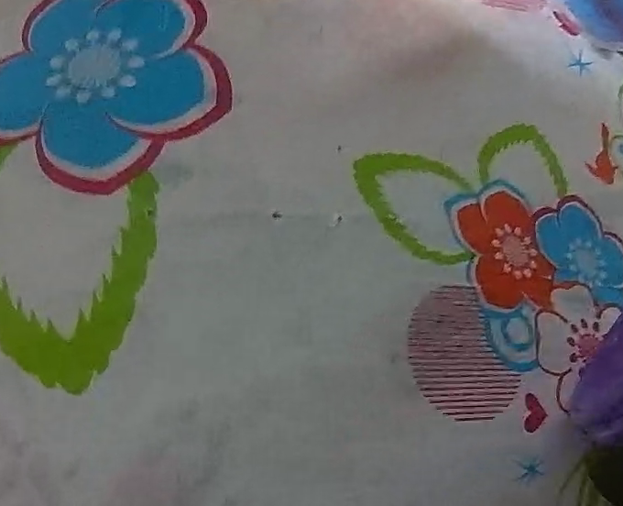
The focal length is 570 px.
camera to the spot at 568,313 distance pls 160 mm
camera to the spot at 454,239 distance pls 162 mm
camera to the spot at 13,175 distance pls 149 mm
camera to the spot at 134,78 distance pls 170 mm
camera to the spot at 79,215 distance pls 146 mm
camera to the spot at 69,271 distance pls 139 mm
